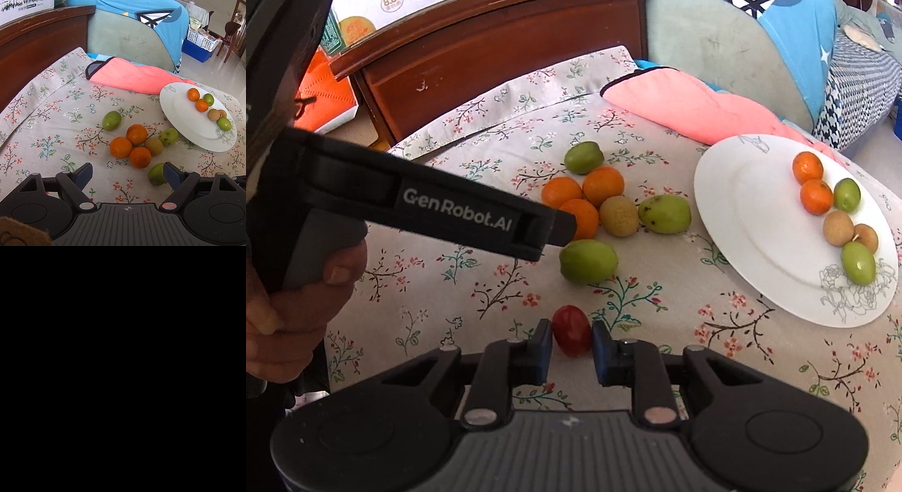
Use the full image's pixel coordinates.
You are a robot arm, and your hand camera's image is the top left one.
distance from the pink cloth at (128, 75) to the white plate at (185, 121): 0.163 metres
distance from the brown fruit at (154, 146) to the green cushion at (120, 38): 0.378 metres
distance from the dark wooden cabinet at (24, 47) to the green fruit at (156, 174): 0.335 metres
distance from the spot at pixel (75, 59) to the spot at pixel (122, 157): 0.316 metres
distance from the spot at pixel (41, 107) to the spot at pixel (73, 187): 0.240 metres
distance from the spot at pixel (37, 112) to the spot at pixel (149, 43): 0.368 metres
